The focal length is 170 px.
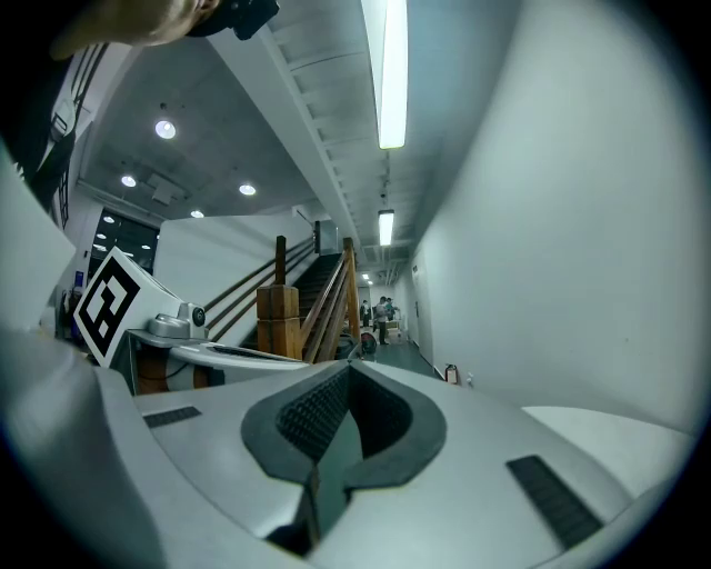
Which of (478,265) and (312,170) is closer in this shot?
(478,265)

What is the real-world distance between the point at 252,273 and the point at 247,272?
0.100 meters

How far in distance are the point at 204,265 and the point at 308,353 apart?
1.665 meters

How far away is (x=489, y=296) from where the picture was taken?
3.305 feet

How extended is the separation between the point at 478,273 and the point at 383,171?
4.813ft

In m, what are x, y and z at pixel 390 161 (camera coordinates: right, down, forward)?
(0.380, -1.283, 1.551)

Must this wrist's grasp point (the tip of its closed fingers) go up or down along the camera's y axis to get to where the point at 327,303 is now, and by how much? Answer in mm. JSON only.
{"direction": "down", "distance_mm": 177}

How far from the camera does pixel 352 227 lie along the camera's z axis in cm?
272.0

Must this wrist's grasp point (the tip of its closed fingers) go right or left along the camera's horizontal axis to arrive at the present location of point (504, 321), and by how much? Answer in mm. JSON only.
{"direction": "right", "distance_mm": 947}

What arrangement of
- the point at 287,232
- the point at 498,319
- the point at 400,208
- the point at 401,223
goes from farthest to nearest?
the point at 287,232 > the point at 401,223 > the point at 400,208 > the point at 498,319

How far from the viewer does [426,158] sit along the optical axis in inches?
58.30

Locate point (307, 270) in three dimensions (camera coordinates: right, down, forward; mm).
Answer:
(-1254, -287, 4294)

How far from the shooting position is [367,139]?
4.151 ft

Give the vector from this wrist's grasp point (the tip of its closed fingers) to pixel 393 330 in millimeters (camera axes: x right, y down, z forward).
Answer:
(1108, 1340, 4475)

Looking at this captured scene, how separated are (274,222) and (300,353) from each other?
314.6cm

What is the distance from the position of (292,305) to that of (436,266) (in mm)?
1959

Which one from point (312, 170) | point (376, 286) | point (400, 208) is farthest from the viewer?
point (376, 286)

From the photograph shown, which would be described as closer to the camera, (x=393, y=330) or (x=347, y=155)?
(x=347, y=155)

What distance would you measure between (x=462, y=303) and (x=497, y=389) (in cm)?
81.2

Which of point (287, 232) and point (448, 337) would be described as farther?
point (287, 232)

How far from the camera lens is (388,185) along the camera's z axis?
6.349 feet

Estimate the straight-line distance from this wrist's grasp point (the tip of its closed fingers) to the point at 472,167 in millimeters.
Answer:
1490

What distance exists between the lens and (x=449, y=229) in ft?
5.193

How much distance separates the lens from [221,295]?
1766 mm

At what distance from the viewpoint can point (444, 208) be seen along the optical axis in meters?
1.595

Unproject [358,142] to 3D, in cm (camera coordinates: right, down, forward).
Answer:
(3.1, -129.6, 130.2)

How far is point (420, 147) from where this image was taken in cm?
133.7
